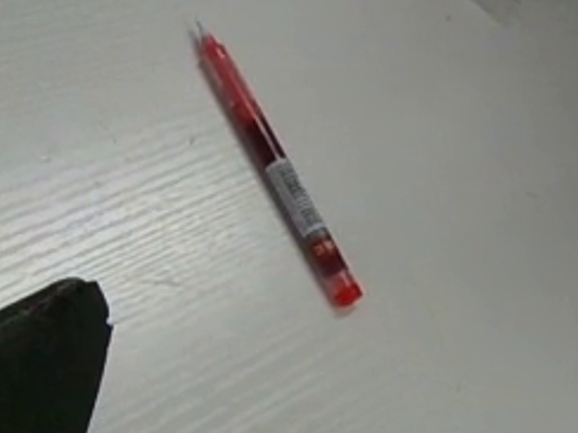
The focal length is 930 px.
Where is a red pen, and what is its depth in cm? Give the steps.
Position in the image: (325, 259)
Endpoints: (197, 24), (351, 305)
Apparent span = √((351 − 197)² + (305 − 24)²) = 320 px
Actual span ≈ 12.4 cm
Depth = focal length × actual span / apparent span = 930 × 12.4 / 320 = 36.0 cm
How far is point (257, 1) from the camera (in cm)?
37.6
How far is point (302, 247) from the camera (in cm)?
33.4
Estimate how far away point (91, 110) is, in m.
0.319
